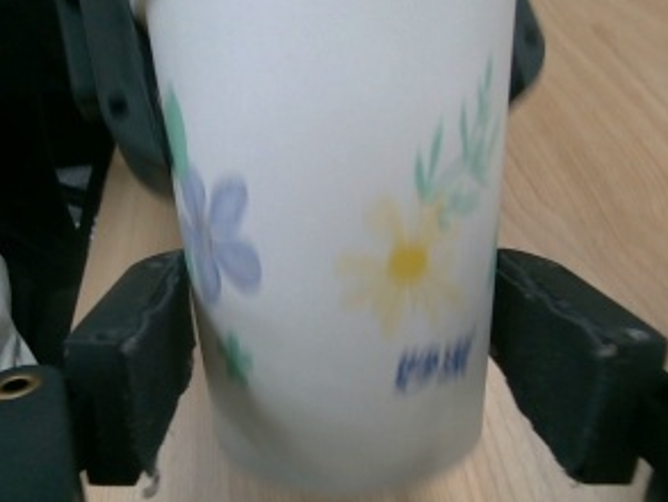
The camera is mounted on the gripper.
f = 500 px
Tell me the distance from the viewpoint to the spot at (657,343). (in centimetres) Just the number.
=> 6.4
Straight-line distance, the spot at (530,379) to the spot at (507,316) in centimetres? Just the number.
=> 1.1
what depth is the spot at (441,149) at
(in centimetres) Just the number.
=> 6.5
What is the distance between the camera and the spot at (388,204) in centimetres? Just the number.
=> 6.5
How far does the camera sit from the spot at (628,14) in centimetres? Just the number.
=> 34.3
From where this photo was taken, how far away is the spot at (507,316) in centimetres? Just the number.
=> 8.6
